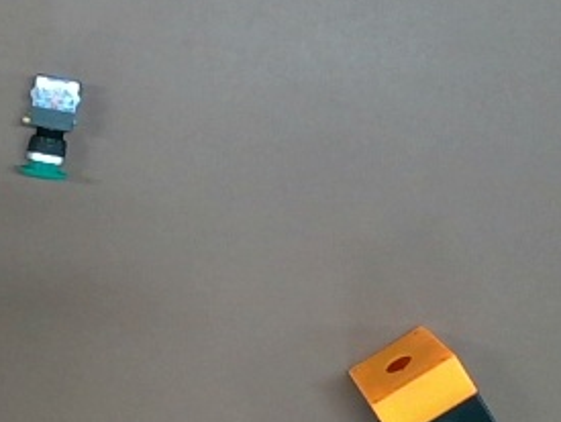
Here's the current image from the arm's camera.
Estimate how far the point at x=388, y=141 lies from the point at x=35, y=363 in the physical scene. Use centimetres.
About 33.6 cm.
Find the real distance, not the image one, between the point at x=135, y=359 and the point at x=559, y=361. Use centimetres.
About 34.8 cm.
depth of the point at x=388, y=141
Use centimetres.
About 64.1 cm.
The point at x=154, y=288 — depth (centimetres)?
About 63.3 cm.
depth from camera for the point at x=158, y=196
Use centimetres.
About 62.2 cm.
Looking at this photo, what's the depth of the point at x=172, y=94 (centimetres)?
About 61.0 cm.
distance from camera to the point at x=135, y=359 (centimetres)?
About 64.1 cm.
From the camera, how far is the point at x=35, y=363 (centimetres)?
About 62.9 cm.
